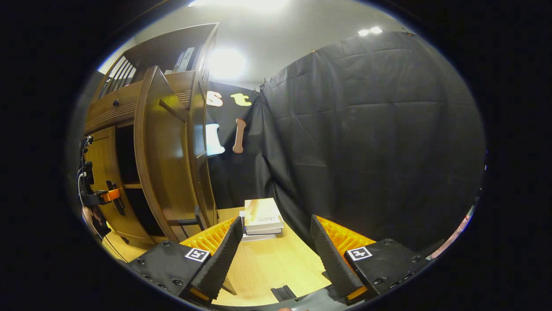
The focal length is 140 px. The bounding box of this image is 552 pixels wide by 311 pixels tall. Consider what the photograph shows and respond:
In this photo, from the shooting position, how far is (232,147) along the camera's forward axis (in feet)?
3.767

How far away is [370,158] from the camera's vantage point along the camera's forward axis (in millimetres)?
551

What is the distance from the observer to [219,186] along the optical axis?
999mm

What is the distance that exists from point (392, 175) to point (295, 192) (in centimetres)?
76.7

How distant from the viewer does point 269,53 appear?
1231 millimetres

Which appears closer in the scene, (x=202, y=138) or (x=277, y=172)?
(x=202, y=138)

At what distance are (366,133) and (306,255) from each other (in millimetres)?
667

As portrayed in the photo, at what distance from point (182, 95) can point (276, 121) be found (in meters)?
1.000

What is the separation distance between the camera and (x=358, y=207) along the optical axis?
1.967 ft

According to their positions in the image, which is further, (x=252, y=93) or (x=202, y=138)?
(x=252, y=93)

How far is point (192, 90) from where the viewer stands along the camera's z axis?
308 mm

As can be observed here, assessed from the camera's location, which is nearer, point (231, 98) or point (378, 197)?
point (378, 197)

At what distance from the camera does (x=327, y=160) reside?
773 mm

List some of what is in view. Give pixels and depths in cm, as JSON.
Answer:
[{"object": "floor", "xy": [266, 266], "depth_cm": 37.2}]

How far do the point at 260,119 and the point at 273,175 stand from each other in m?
0.688

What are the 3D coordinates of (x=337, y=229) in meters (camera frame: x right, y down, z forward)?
(0.054, 0.073, 0.099)

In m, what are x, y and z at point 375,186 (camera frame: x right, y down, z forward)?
(0.472, 0.162, 0.530)

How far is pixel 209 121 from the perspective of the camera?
101.0cm
